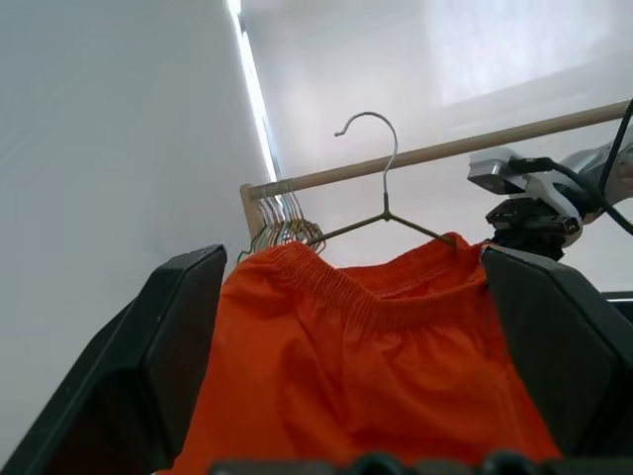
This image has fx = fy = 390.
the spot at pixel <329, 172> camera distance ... 793 mm
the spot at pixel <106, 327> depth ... 68 mm
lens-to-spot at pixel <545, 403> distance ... 82 mm
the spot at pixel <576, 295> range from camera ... 73 mm
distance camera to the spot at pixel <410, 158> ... 751 mm
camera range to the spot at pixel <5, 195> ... 582 mm
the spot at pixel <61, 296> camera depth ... 639 mm
